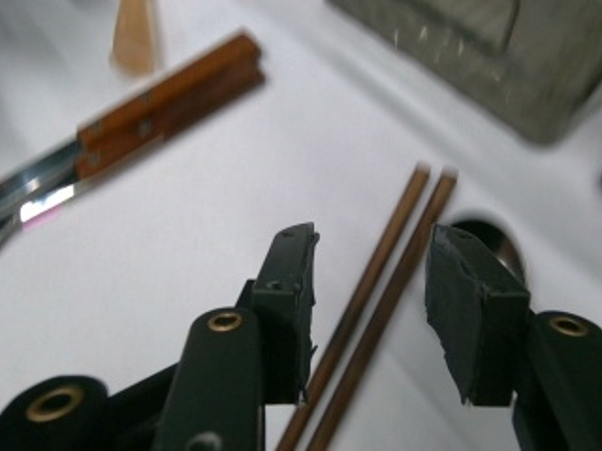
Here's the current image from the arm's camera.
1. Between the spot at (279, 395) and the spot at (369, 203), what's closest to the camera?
The spot at (279, 395).
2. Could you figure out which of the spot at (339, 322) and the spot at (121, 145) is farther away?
The spot at (121, 145).
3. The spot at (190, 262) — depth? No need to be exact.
17 cm.
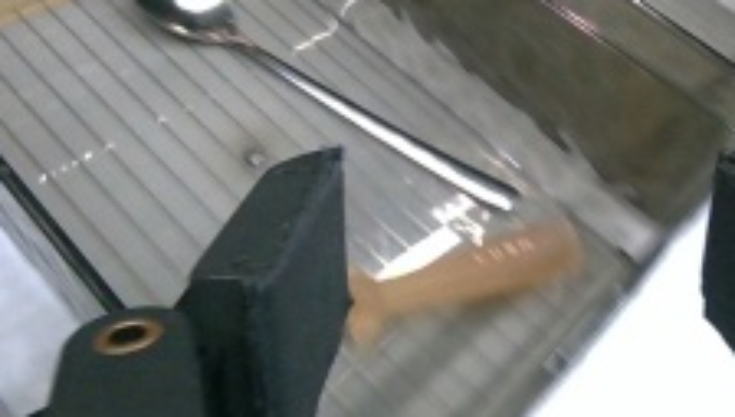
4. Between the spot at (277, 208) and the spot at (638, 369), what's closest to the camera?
The spot at (277, 208).
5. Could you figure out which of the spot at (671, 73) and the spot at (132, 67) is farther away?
The spot at (132, 67).
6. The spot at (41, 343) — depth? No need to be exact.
22 cm.
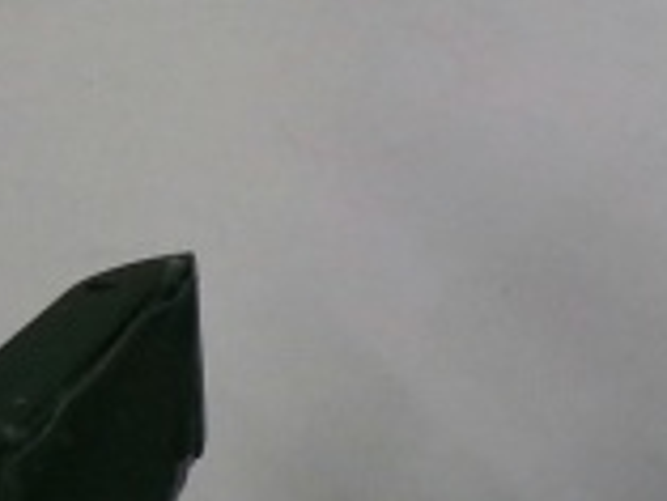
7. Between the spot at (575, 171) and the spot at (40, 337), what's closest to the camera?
The spot at (40, 337).
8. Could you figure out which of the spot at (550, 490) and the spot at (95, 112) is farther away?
The spot at (95, 112).
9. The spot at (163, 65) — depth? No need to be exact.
20 cm.
